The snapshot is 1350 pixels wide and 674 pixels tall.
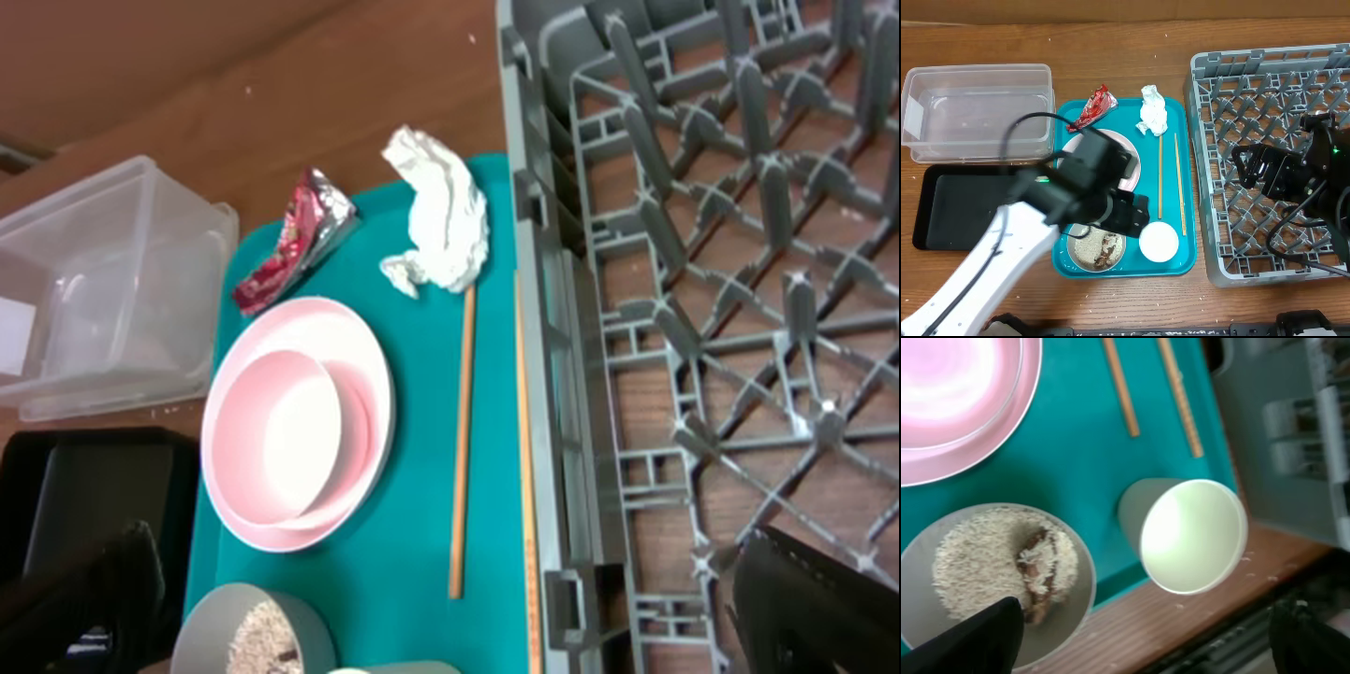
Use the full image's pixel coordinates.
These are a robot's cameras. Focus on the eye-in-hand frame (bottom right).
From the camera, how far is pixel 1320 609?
0.340 m

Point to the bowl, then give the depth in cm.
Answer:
(988,582), 22.9 cm

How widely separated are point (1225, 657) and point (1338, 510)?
206 millimetres

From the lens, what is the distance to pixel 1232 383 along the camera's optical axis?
0.803 ft

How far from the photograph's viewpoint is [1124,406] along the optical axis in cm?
24.3

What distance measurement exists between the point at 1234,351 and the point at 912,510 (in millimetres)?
261

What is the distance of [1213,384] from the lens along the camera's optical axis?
0.857ft

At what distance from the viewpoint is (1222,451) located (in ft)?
0.873

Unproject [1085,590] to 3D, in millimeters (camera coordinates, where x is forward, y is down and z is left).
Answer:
(227, 62, 29)

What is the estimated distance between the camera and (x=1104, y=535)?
26.3cm

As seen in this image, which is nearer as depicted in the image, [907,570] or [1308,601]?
[907,570]

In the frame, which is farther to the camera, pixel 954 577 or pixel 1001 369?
pixel 954 577

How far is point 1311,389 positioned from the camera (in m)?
0.187

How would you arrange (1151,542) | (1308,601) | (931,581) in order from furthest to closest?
(1308,601) → (1151,542) → (931,581)

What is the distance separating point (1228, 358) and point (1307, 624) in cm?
22.2

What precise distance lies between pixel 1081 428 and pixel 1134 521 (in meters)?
0.085

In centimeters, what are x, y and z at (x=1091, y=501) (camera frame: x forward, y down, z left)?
(25.3, -0.3, 2.7)

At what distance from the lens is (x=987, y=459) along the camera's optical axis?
225 mm

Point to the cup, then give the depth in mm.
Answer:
(1189, 533), 250 mm
